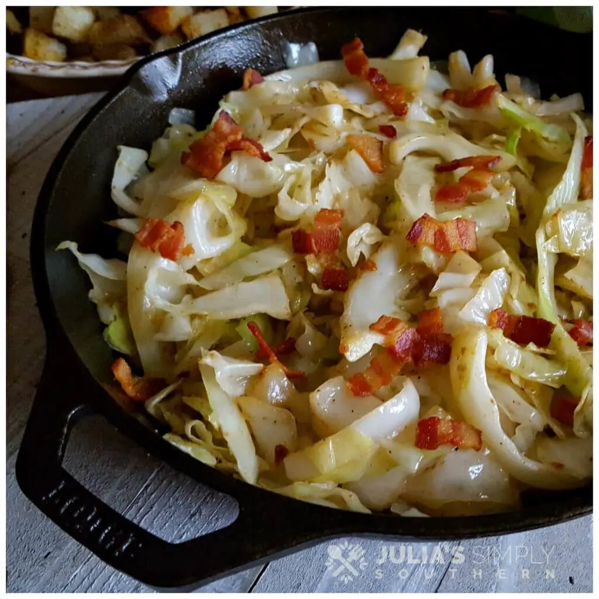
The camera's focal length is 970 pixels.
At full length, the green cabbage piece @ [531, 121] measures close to 0.043m.
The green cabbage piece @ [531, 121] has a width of 0.023m.
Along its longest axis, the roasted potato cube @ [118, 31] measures 0.037m.
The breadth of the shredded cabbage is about 0.260m.
